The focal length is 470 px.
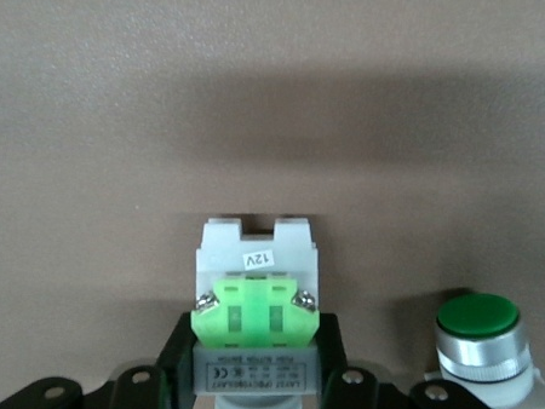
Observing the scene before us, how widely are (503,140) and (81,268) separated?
0.490ft

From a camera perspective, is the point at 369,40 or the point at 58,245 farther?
the point at 58,245

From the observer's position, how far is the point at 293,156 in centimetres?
15.4

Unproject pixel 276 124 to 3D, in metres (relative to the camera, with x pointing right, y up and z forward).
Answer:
(0.001, 0.026, 0.152)

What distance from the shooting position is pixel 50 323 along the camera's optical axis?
17.4 centimetres

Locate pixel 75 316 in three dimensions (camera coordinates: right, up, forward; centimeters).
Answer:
(-7.1, -4.0, 17.2)

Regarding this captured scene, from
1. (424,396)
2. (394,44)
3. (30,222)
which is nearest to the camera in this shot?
(424,396)

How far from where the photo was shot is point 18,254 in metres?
0.167

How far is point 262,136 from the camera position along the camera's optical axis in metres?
0.153

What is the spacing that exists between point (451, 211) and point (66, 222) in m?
0.131

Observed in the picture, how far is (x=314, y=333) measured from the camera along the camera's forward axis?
0.144m

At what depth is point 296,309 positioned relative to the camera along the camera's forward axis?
143 mm

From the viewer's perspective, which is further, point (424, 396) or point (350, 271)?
point (350, 271)

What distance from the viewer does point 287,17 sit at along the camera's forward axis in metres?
0.143

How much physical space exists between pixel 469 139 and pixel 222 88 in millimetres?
82

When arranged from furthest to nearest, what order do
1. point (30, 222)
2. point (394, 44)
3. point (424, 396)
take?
point (30, 222) > point (394, 44) > point (424, 396)

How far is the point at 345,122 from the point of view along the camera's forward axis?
15.0cm

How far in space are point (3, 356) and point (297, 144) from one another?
13.4 cm

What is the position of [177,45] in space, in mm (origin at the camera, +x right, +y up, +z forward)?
(-30, 51, 147)

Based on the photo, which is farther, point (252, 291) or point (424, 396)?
point (252, 291)

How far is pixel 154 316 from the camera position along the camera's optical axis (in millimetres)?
171

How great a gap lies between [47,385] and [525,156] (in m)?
0.152

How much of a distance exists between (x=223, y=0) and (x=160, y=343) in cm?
12.0
